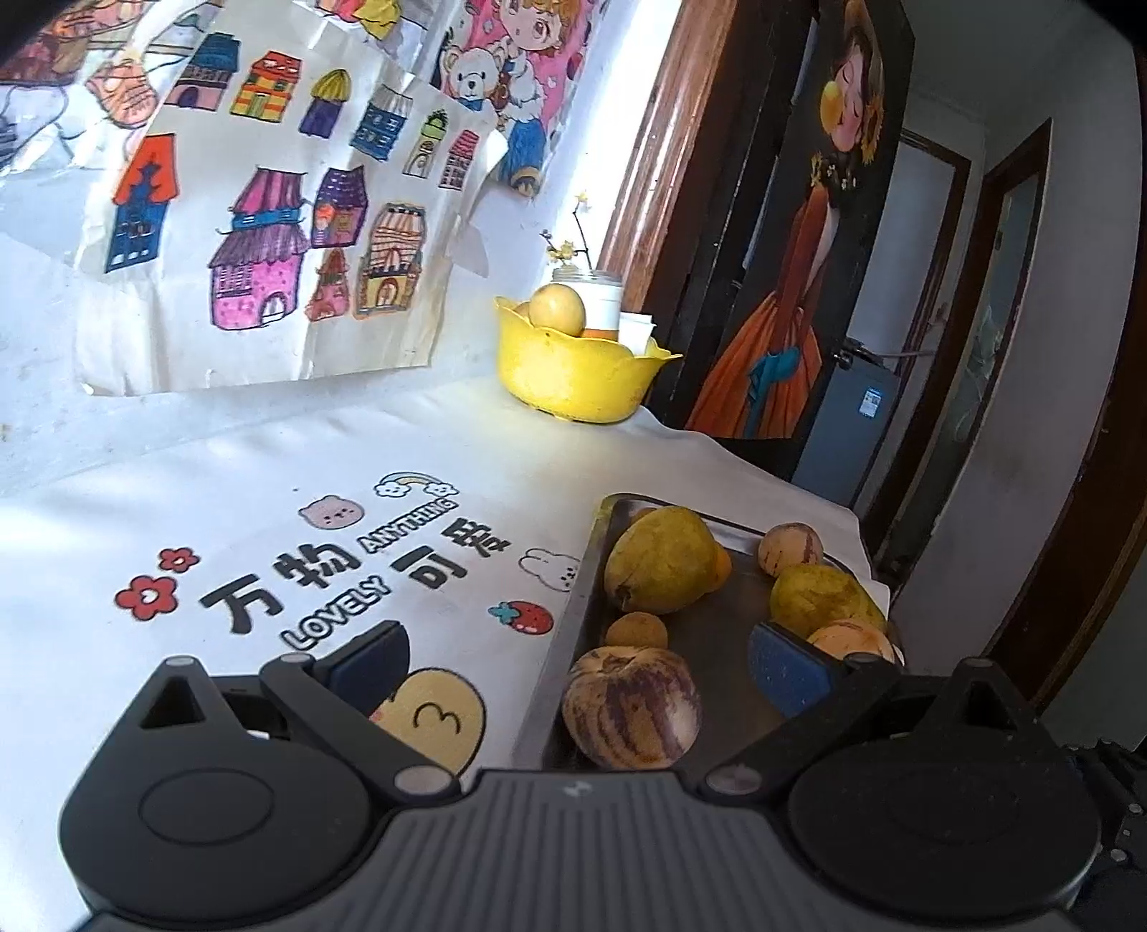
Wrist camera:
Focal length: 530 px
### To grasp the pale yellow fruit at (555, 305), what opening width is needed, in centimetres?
Around 5.5 centimetres.

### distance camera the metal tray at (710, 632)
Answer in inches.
Around 11.2 inches.

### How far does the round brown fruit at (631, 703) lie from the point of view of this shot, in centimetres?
Around 16.1 centimetres.

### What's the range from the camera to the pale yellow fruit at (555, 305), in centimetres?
Around 48.5 centimetres.

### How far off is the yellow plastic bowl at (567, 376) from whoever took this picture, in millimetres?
Around 526 millimetres.

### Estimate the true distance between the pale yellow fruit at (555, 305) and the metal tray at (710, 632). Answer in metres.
Around 0.340 metres.

